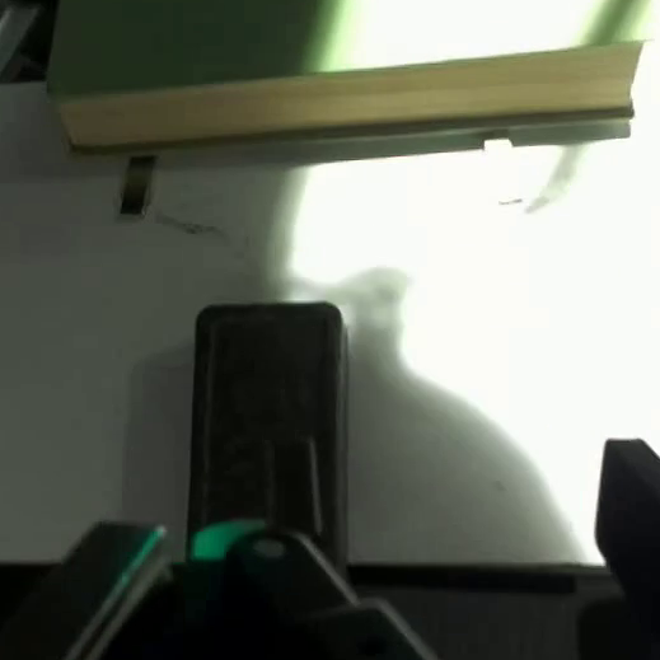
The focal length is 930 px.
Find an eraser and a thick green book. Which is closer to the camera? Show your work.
Eraser: pixel (268, 380), depth ≈ 31.0 cm
Thick green book: pixel (356, 101), depth ≈ 34.2 cm
Compare the depths: 31.0 < 34.2
Closer to the camera: eraser
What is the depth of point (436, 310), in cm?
34.0
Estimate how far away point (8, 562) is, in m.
0.33
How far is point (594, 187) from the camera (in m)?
0.34
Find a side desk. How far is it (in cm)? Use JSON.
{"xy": [51, 323], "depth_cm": 35.9}
